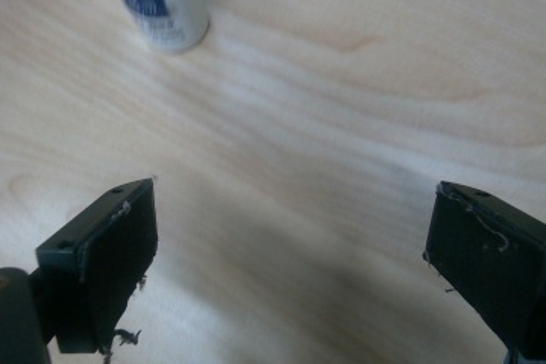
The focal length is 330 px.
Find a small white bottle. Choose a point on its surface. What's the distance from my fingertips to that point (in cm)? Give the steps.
Where the fingertips would meet: pixel (284, 201), depth ≈ 11.2 cm
Small white bottle: pixel (170, 18), depth ≈ 13.0 cm
Forward = object depth - fingertip depth = 13.0 - 11.2 = 1.8 cm
Right of the fingertips ≈ -4.4 cm
Down from the fingertips ≈ -7.1 cm
Straight-line distance = √(forward² + right² + down²) = √(1.8² + (-4.4)² + (-7.1)²) = 8.5 cm
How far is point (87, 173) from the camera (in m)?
0.136
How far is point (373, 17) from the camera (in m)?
0.147
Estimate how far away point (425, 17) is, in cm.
14.6
